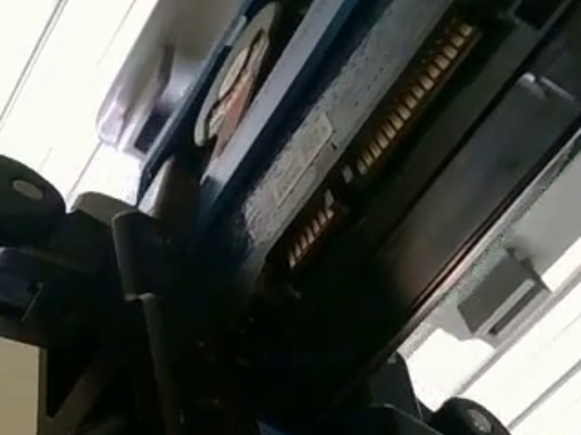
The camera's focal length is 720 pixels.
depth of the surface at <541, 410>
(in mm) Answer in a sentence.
It's about 388 millimeters away.
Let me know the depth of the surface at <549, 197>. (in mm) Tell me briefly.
Approximately 321 millimeters.
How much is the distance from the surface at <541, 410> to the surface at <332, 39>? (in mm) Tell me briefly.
About 322 millimeters.
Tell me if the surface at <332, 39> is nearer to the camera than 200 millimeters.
yes
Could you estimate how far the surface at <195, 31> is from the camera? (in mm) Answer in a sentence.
The surface at <195, 31> sits about 278 millimeters away.
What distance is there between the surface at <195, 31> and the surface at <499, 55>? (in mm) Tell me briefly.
Close to 202 millimeters.
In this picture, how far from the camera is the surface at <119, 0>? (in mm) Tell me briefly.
Looks like 272 millimeters.
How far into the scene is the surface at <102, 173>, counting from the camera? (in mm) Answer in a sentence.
It's 303 millimeters away.
